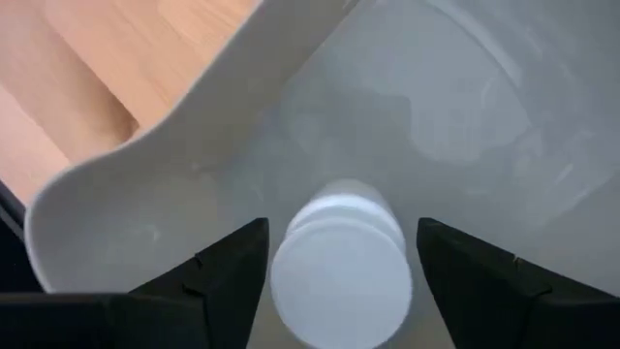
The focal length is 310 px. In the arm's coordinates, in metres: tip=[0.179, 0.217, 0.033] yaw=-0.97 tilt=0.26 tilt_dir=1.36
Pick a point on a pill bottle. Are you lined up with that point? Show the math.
Pill bottle: at (338, 257)
Spot straight below the gripper: (341, 228)
Gap right in the picture ≈ 0.002 m
Gap up in the picture ≈ 0.006 m (measured in the arm's xy plane; from this camera angle, the point appears below the landing spot)
Picture right, in the arm's axes = (cos(yaw), sin(yaw)) = (cos(-0.97), sin(-0.97)) = (0.565, -0.825)
Picture up, in the arm's axes = (-sin(yaw), cos(yaw)) = (0.825, 0.565)
Move = gap right × picture right + gap up × picture up = 0.002 × (0.565, -0.825) + 0.006 × (0.825, 0.565) = (0.006, 0.002) m
New position = tip + move = (0.179, 0.217) + (0.006, 0.002) = (0.185, 0.219) m
Length of the move = √(0.006² + 0.002²) = 0.006 m
Lined up (within 0.02 m)? 0.006 < 0.02, so yes
